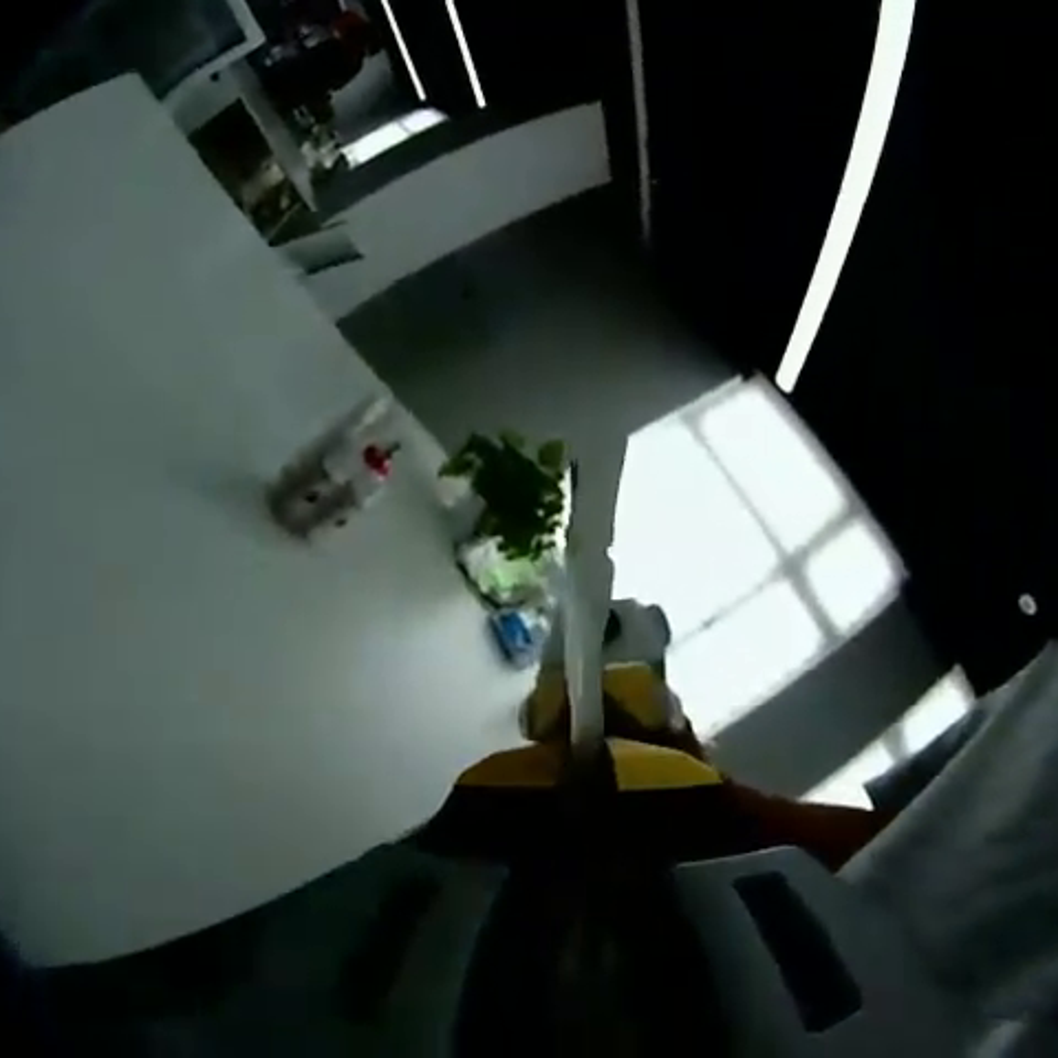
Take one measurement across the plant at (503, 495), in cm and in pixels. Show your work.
True span ≈ 34.3 cm
Endpoints: (503, 433), (503, 554)
Apparent span = 554 − 433 = 121 px
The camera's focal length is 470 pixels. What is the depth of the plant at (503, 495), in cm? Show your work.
Depth = focal length × true span / apparent span = 470 × 34.3 / 121 = 133.2 cm
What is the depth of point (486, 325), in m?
3.12
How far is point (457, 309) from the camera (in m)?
3.17
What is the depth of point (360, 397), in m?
1.02
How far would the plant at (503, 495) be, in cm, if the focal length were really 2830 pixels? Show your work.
Depth = focal length × true span / apparent span = 2830 × 34.3 / 121 = 802.2 cm
